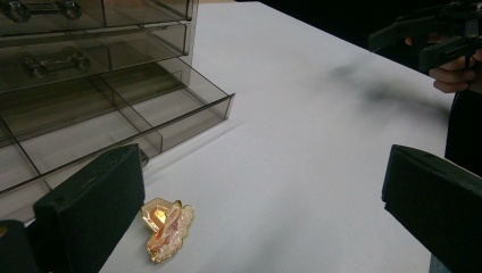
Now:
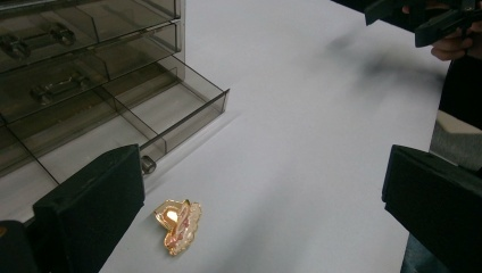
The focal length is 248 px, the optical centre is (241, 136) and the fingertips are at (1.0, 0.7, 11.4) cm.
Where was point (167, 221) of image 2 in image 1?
[154, 221]
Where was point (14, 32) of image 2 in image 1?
out of view
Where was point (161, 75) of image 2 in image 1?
[166, 77]
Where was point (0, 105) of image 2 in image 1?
out of view
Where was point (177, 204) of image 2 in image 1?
[167, 203]
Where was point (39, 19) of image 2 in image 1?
out of view
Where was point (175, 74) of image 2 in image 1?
[179, 78]
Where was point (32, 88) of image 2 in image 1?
[25, 59]
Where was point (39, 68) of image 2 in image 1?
[36, 41]
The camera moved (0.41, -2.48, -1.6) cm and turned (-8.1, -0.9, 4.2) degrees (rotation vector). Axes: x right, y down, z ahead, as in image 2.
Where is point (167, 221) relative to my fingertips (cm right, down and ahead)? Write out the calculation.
In image 1: (154, 221)
Lens distortion: small
With the camera's turn undone = (154, 221) rotated by (8.1, 0.9, -4.2) degrees = (167, 189)
Disparity in y = 189 − 221 = -32 px
Pixels from centre = 189 − 136 = 53 px
Depth = (focal length × move down − pixels from centre × move ahead) ÷ disparity = (248 × (-2.48) − 53 × (-1.6)) ÷ (-32) = (-615.04 − (-84.8)) ÷ (-32) = -530.24 ÷ (-32) = 16.6 cm
Right of the camera = (x − centre x) × depth ÷ focal length = (167 − 241) × 16.6 ÷ 248 = -5.0 cm
Down from the camera = (y − centre y) × depth ÷ focal length = (221 − 136) × 16.6 ÷ 248 = 5.7 cm
Offset = (right, down, depth) − fingertips = (-5.0, 5.7, 16.6) − (1.0, 0.7, 11.4) = (-6.0, 5.0, 5.2) cm
Between the fingers? no
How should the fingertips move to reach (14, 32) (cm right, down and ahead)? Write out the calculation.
In image 1: out of view, so can't triangulate
Depth by eye ≈ 13.5 cm
Right of the camera = (x − centre x) × depth ÷ focal length = (14 − 241) × 13.5 ÷ 248 = -12.4 cm
Down from the camera = (y − centre y) × depth ÷ focal length = (32 − 136) × 13.5 ÷ 248 = -5.7 cm
Offset = (right, down, depth) − fingertips = (-12.4, -5.7, 13.5) − (1.0, 0.7, 11.4) = (-13.4, -6.4, 2.1) cm
Between the fingers? no
